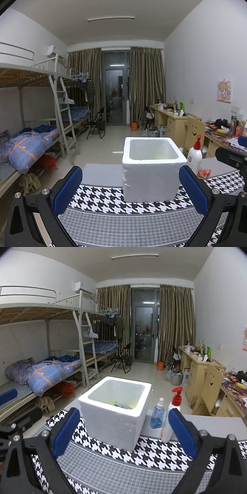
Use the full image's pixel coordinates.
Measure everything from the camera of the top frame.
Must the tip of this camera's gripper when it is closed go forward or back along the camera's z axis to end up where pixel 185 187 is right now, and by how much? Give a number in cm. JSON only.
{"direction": "back", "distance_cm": 4.3}

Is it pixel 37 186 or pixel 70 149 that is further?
pixel 70 149

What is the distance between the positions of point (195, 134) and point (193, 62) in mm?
1671

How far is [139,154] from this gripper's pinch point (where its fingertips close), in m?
0.326

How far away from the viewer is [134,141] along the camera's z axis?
42.9 centimetres

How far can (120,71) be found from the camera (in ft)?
12.261

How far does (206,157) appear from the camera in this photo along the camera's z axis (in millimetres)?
953

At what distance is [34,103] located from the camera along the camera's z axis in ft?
6.858

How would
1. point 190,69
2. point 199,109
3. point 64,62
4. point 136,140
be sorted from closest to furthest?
point 136,140, point 199,109, point 190,69, point 64,62

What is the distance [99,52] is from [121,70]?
3.219ft

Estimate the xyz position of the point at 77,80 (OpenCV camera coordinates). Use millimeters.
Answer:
(-1115, -1049, 2531)

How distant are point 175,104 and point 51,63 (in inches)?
142.50

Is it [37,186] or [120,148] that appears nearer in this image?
[37,186]

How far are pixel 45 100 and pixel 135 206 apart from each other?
3.198 metres

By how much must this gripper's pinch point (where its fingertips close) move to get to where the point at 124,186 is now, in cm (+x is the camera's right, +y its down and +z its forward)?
(-0.5, 13.0, 16.7)

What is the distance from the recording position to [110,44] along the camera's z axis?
334.5cm

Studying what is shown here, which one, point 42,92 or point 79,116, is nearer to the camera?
point 42,92

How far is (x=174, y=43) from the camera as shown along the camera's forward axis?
8.296ft

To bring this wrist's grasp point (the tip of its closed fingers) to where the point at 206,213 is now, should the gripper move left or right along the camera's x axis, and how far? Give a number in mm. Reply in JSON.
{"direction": "right", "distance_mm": 48}

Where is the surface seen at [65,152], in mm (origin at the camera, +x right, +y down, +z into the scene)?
(-1202, 564, 2149)

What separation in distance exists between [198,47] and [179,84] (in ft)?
3.931

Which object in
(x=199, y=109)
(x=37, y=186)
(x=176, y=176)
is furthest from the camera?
(x=199, y=109)

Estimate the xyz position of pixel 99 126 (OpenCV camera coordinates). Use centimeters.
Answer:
(-72.8, 8.3, 344.4)

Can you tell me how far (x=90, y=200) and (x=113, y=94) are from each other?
12.529ft

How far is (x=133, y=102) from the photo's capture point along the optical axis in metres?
3.755

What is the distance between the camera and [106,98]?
394.8cm

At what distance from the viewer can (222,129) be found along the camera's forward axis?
3.172 ft
